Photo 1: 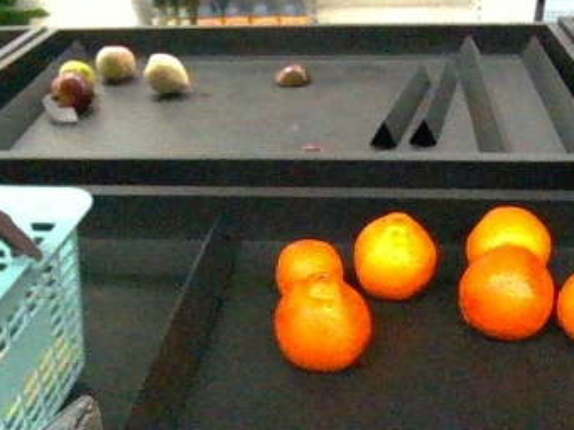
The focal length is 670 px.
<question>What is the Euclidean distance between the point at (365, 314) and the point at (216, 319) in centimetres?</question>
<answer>18.3</answer>
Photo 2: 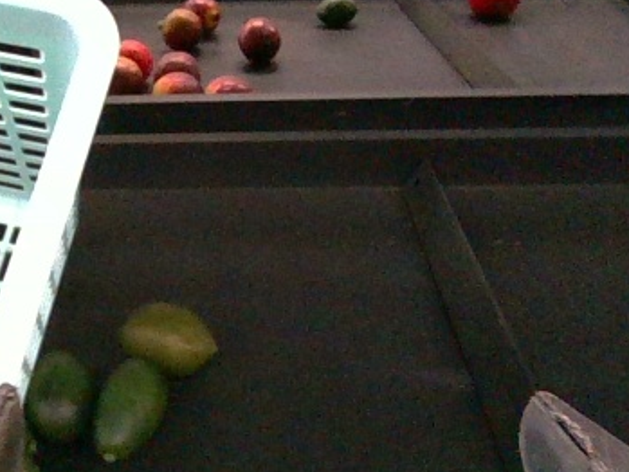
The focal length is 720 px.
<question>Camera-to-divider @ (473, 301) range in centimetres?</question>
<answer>71.5</answer>
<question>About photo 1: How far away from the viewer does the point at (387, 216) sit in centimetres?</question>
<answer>79.9</answer>
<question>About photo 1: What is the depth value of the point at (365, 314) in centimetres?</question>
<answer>68.1</answer>
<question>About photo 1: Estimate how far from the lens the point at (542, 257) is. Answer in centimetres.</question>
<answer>75.5</answer>
